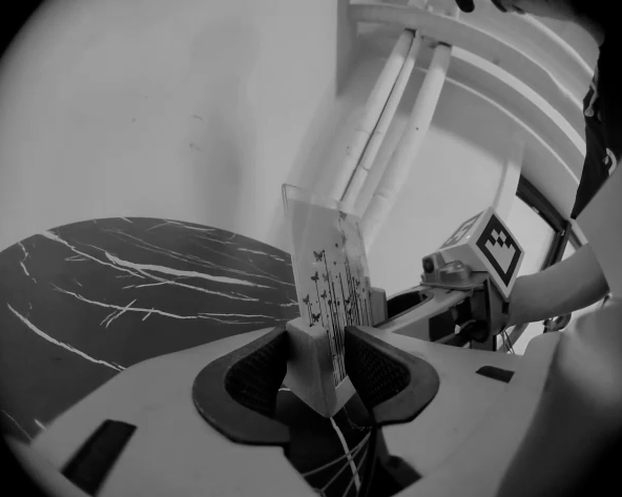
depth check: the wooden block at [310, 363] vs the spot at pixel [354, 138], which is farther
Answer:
I'd go with the spot at pixel [354, 138].
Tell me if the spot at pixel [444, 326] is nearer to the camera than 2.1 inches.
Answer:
nope
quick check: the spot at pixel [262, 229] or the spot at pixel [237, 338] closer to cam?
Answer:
Pretty sure it's the spot at pixel [237, 338].
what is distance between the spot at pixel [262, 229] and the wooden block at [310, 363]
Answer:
Looks like 29.9 inches.
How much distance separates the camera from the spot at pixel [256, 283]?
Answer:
Somewhere near 11.5 inches.
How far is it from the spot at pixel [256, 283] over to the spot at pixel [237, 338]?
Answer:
Around 8.6 inches, point to point.
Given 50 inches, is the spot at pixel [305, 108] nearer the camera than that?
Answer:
yep
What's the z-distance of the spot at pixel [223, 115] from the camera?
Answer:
Roughly 13.7 inches.
